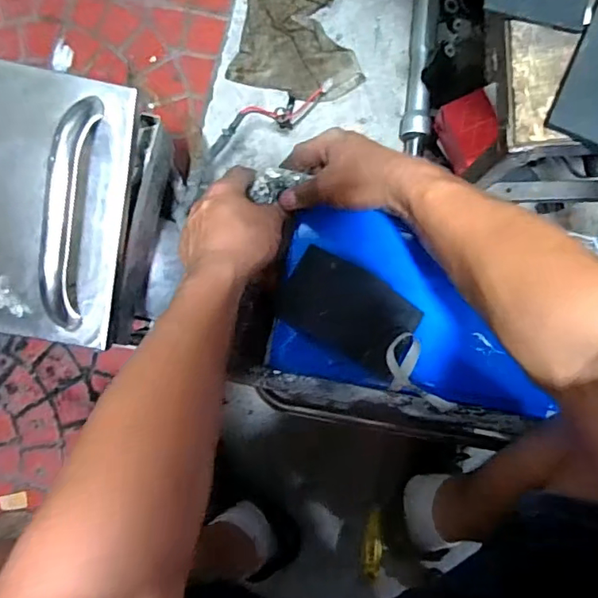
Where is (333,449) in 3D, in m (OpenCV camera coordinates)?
(0.055, 0.232, 0.766)

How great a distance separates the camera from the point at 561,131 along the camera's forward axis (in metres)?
0.392

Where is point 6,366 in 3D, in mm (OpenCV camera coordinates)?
(-428, 102, 799)

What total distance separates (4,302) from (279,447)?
0.477m

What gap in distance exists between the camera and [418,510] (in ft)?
2.051

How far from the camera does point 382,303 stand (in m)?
0.486

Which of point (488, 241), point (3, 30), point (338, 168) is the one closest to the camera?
point (488, 241)

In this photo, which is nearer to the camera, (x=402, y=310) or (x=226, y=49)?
(x=402, y=310)

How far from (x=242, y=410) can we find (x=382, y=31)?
2.019ft

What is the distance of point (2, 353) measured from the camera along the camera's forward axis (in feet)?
2.620

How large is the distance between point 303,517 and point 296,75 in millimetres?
670

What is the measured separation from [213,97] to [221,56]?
0.063 m

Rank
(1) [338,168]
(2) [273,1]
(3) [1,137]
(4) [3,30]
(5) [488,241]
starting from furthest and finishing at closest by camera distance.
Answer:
1. (4) [3,30]
2. (2) [273,1]
3. (1) [338,168]
4. (3) [1,137]
5. (5) [488,241]

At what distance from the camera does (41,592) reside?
21.9 cm

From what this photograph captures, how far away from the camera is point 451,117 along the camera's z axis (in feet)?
2.184

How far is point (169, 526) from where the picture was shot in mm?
261

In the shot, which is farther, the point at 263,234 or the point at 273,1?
the point at 273,1

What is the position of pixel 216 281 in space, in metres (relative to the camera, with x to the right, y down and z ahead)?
(-0.059, -0.012, 0.380)

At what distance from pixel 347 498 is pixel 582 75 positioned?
62.4cm

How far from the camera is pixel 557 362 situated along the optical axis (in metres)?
0.276

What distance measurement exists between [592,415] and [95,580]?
0.250 m

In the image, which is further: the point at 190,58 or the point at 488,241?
the point at 190,58

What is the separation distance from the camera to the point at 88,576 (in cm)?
22.5
